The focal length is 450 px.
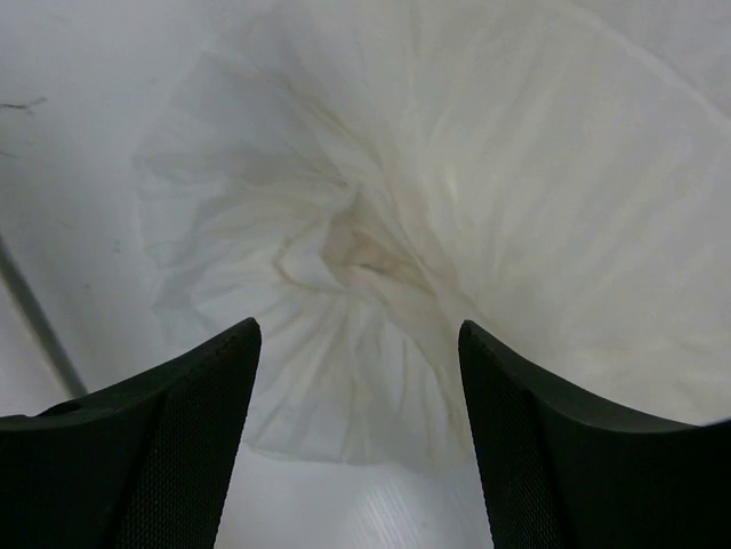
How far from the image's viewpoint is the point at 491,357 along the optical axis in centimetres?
10.8

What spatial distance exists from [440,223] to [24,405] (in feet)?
1.157

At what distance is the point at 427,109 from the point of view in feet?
0.948

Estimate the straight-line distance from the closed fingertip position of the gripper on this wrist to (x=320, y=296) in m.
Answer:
0.168

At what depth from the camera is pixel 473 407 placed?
0.125 metres

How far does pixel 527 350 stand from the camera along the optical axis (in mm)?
303

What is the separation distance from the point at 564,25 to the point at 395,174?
0.137 m

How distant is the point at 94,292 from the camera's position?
334 millimetres

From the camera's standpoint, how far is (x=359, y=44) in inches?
11.37

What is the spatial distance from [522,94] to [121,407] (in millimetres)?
281

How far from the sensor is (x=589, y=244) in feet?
0.947

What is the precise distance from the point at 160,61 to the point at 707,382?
427mm

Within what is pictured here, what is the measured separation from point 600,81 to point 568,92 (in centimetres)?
2.0

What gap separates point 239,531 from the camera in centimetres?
34.8

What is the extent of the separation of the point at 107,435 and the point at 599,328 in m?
0.297

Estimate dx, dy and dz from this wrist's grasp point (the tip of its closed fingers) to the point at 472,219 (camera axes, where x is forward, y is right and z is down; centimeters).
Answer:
(14.6, 6.9, -5.3)

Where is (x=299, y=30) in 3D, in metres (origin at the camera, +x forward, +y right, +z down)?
(0.292, -0.050, -0.158)

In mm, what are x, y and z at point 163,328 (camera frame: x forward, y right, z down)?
(332, -157, 43)

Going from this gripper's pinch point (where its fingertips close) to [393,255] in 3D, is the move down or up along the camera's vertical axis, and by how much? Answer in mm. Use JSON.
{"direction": "up", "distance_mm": 30}

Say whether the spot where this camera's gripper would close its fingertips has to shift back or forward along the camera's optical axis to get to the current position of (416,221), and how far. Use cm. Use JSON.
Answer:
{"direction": "forward", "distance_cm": 15.0}

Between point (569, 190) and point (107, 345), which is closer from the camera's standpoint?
point (569, 190)

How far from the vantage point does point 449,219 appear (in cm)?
29.6

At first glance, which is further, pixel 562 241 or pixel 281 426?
pixel 281 426

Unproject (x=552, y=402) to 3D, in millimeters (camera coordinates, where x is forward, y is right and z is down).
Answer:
(81, 32, 24)
